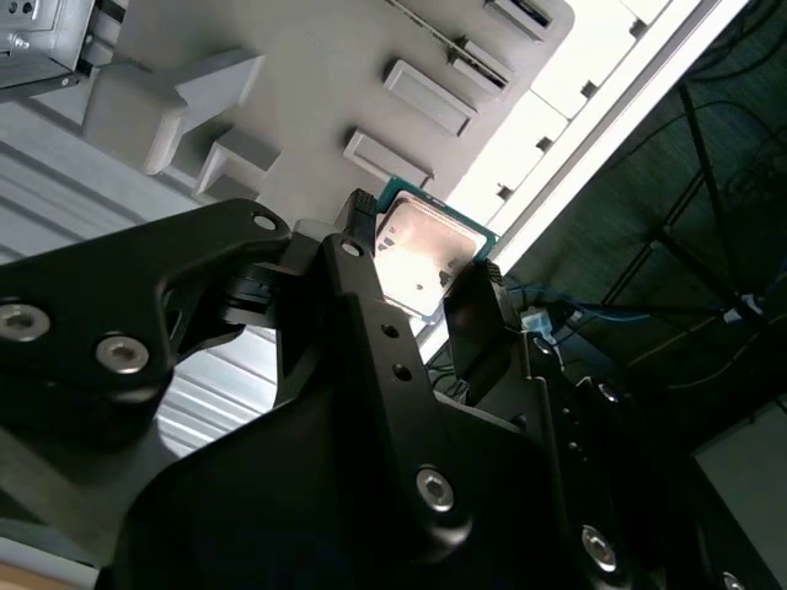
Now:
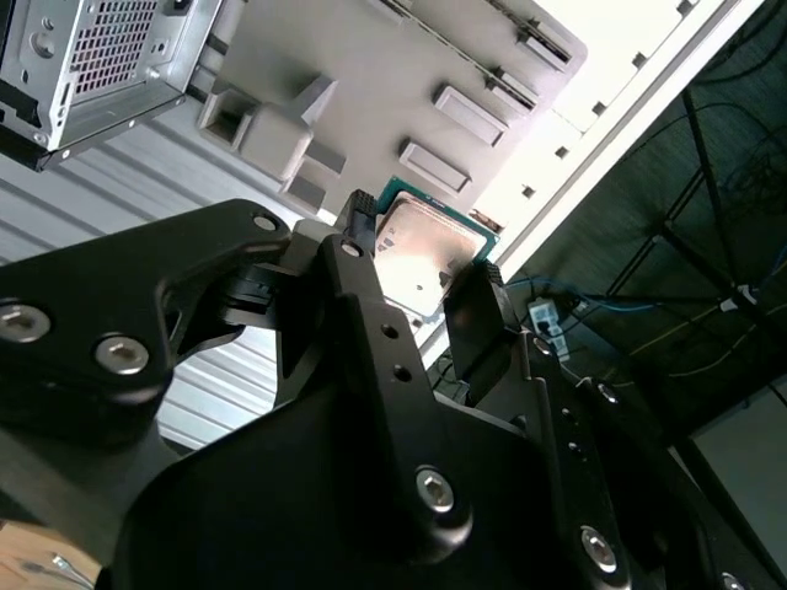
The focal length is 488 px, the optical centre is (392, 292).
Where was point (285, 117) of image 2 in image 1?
[141, 86]
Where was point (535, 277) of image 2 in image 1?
[527, 285]
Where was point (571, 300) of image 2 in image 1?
[565, 309]
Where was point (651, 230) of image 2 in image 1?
[648, 236]
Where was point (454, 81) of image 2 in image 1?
[407, 54]
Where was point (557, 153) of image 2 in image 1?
[539, 145]
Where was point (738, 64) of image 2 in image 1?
[738, 60]
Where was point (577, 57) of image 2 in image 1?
[560, 21]
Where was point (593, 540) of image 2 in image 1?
on the gripper
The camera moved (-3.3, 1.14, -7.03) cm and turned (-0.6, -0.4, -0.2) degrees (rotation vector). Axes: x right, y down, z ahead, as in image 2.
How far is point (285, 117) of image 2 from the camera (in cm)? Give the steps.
Match in image 1: (141, 86)
Lens distortion: small
Without the rotation = (141, 86) rotated by (0.6, 0.4, 0.2) degrees = (145, 80)
Shift in x = 145 - 285 = -140 px
Pixels from centre = 145 - 392 = -247 px
Depth = (focal length * move right - pixels from centre * move ahead) / shift = (488 * (-3.3) - (-247) * (-7.03)) / (-140) = (-1610.4 - 1736.41) / (-140) = -3346.81 / (-140) = 23.9 cm
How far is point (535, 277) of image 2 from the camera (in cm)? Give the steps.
Match in image 1: (527, 285)
Lens distortion: small
Without the rotation = (527, 285) rotated by (0.6, 0.4, 0.2) degrees = (531, 280)
Shift in x = 531 - 535 = -4 px, too small to triangulate
Estimated depth: about 139.6 cm
